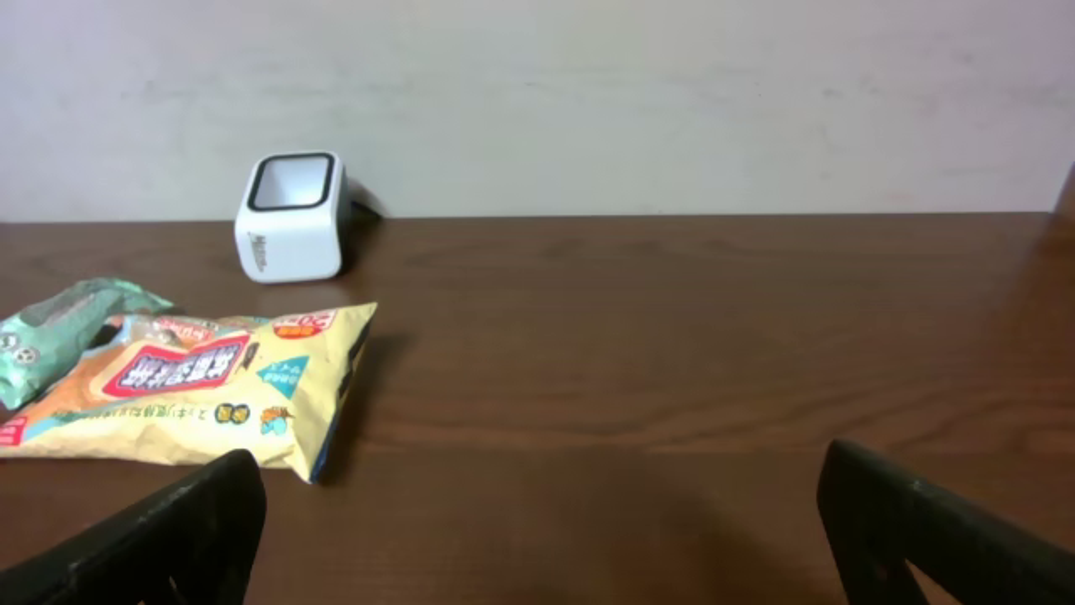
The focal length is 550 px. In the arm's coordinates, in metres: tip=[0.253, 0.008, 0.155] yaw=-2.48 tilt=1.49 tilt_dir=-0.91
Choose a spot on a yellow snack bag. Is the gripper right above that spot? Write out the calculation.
Yellow snack bag: pixel (199, 387)
Going straight down, the gripper lands: below the image
Gap right in the image ~ -0.198 m
Gap up in the image ~ 0.181 m
Image right, in the arm's axes = (cos(yaw), sin(yaw)) = (cos(-2.48), sin(-2.48)) = (-0.789, -0.614)
Image up, in the arm's axes = (-sin(yaw), cos(yaw)) = (0.614, -0.789)
Move = gap right * image right + gap up * image up = -0.198 * (-0.789, -0.614) + 0.181 * (0.614, -0.789) = (0.267, -0.021) m
Goal = tip + move = (0.253, 0.008) + (0.267, -0.021) = (0.520, -0.013) m
Length of the move = sqrt(0.267**2 + (-0.021)**2) = 0.268 m
Lined up (within 0.02 m)? 0.268 >= 0.02, so no
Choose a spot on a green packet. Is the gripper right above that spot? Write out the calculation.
Green packet: pixel (46, 335)
Going straight down, the gripper lands: below the image
Gap right in the image ~ -0.332 m
Gap up in the image ~ 0.237 m
Image right, in the arm's axes = (cos(yaw), sin(yaw)) = (cos(-2.48), sin(-2.48)) = (-0.789, -0.614)
Image up, in the arm's axes = (-sin(yaw), cos(yaw)) = (0.614, -0.789)
Move = gap right * image right + gap up * image up = -0.332 * (-0.789, -0.614) + 0.237 * (0.614, -0.789) = (0.407, 0.017) m
Goal = tip + move = (0.253, 0.008) + (0.407, 0.017) = (0.660, 0.025) m
Length of the move = sqrt(0.407**2 + 0.017**2) = 0.407 m
Lined up (within 0.02 m)? 0.407 >= 0.02, so no
